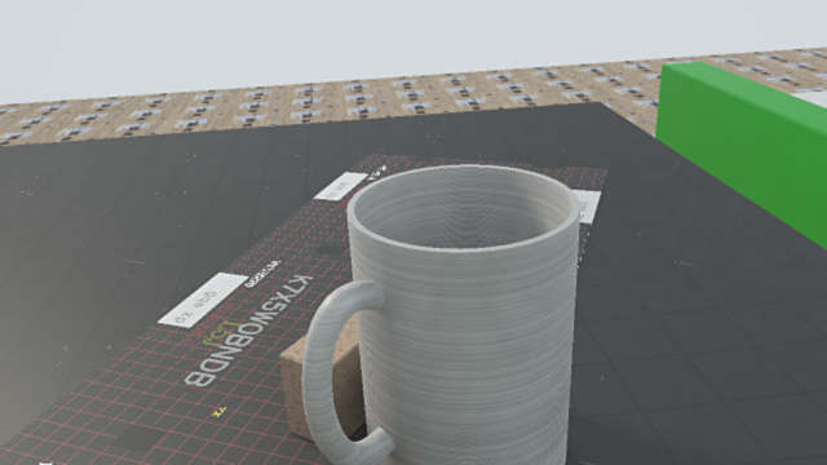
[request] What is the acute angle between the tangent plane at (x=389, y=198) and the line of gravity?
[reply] 0°
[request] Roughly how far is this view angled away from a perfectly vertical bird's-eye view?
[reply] 66°
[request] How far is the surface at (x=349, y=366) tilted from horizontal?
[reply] 90°
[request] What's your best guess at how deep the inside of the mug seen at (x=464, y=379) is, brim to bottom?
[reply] 103 millimeters
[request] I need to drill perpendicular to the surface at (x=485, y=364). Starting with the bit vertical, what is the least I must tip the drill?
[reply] 90°
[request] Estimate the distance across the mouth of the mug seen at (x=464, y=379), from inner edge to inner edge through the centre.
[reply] 78 millimeters
